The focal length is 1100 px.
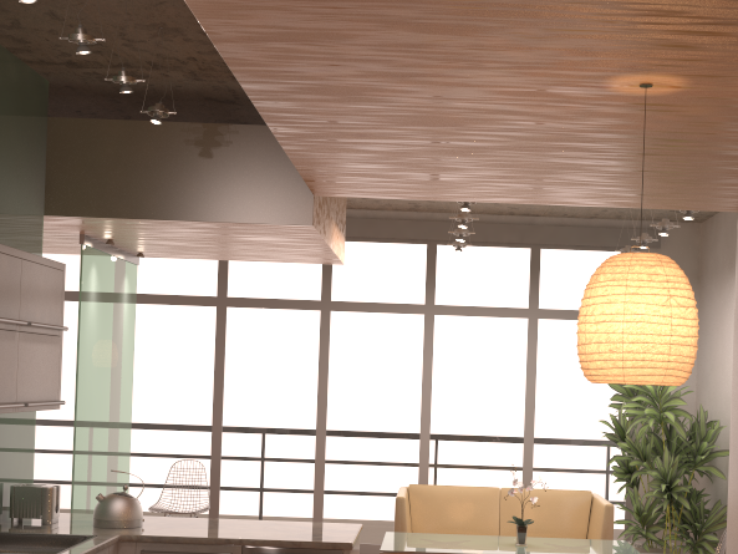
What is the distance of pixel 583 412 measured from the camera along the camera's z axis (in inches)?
417

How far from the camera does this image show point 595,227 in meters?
10.8

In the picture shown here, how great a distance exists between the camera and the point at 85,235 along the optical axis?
7.39m

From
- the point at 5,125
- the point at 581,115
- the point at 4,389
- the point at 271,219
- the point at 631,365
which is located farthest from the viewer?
the point at 271,219

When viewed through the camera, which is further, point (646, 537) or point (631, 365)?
point (646, 537)

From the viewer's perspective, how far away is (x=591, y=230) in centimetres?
1072

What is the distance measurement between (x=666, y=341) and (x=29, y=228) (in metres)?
4.05

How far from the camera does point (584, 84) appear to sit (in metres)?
3.83

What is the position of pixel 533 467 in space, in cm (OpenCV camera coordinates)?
(161, 186, 1058)

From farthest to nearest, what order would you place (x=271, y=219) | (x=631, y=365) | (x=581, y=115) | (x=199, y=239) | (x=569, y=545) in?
1. (x=569, y=545)
2. (x=199, y=239)
3. (x=271, y=219)
4. (x=581, y=115)
5. (x=631, y=365)

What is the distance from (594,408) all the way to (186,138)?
559 cm

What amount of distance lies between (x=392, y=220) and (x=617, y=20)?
25.3 feet

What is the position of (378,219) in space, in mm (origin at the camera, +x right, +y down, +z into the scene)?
(103, -552, 10852)

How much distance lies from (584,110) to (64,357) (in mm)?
7903

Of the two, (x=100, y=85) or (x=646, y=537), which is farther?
(x=646, y=537)

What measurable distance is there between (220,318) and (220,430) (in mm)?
1098

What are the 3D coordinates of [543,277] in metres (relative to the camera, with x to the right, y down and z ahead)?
(1.71, 0.00, 10.75)

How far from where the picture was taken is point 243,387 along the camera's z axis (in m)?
10.8

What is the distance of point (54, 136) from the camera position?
6.60 metres

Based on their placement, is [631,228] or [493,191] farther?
[631,228]

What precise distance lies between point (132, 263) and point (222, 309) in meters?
2.42

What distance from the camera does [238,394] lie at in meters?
10.8

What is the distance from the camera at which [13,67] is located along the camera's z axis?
610cm
